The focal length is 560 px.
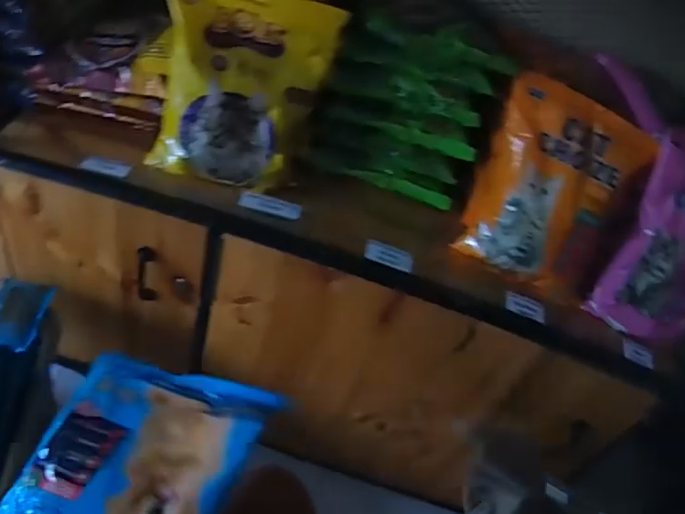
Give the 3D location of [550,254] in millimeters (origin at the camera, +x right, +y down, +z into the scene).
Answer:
(276, -7, 702)

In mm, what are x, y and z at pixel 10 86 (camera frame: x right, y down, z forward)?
(-508, -286, 751)

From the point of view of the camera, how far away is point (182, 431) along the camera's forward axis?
0.492 metres

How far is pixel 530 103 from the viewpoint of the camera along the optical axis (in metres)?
0.651

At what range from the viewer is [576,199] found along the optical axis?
25.93 inches

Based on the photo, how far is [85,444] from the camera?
45.4 centimetres

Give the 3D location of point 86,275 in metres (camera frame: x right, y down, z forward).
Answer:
(-0.428, 0.030, 0.872)

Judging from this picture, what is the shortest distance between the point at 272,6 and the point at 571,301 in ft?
1.826

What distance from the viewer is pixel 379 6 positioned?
26.83 inches

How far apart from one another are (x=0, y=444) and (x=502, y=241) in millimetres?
768

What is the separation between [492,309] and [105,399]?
1.600 ft

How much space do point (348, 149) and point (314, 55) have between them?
6.41 inches

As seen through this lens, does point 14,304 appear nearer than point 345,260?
No

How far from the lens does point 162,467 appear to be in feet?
1.452

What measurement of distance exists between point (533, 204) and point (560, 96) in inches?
5.35

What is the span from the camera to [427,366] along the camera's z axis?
818 mm

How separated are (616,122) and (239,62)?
0.472 metres

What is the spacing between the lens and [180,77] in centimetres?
63.9

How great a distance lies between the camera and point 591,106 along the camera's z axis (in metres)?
0.631
